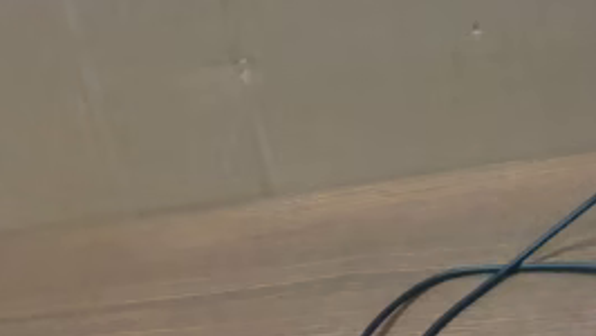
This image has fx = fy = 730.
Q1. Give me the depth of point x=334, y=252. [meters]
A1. 0.537 meters

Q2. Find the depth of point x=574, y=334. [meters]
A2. 0.392 meters

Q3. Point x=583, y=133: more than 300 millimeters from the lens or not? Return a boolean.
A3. true

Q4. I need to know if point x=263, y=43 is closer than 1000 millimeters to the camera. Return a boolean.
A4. true

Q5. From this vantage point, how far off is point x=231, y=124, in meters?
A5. 0.642 meters

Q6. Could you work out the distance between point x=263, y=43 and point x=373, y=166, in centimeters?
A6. 14.1 centimeters

